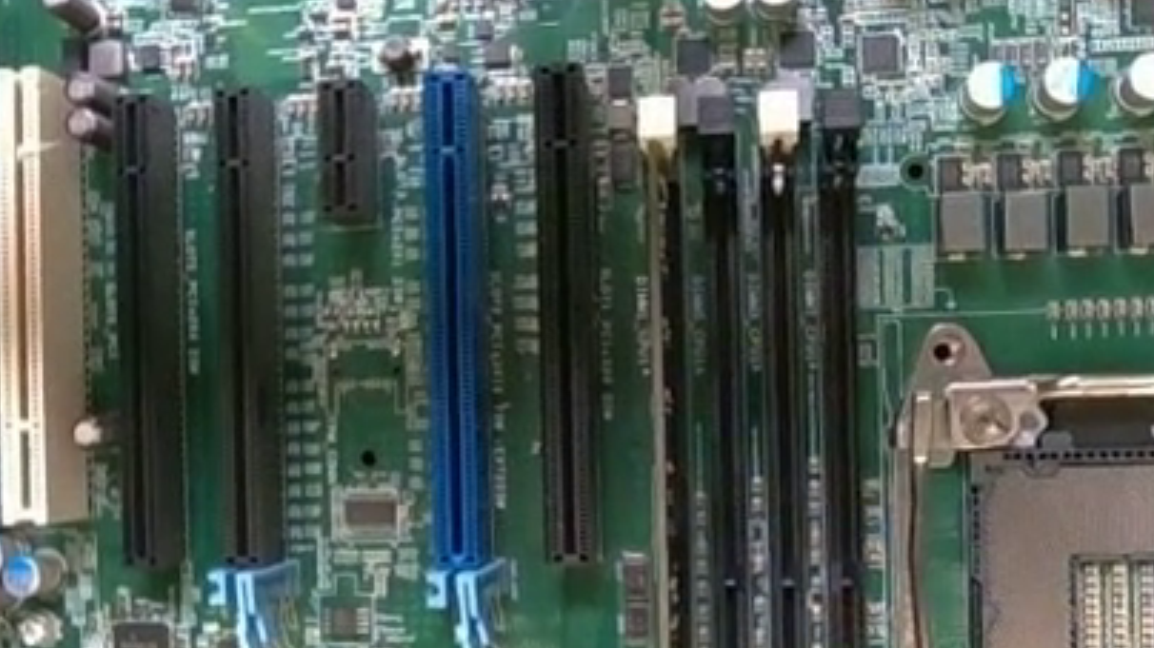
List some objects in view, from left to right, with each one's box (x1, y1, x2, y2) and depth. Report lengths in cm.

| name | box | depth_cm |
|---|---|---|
| black RAM slot | [114, 94, 189, 571] | 21.5 |
| black PCIe slot | [214, 88, 286, 565] | 21.3 |
| black RAM slot | [317, 80, 380, 226] | 20.6 |
| black PCIe slot | [534, 63, 603, 565] | 20.3 |
| cylindrical capacitor | [960, 60, 1017, 126] | 19.2 |
| cylindrical capacitor | [1031, 57, 1097, 120] | 19.0 |

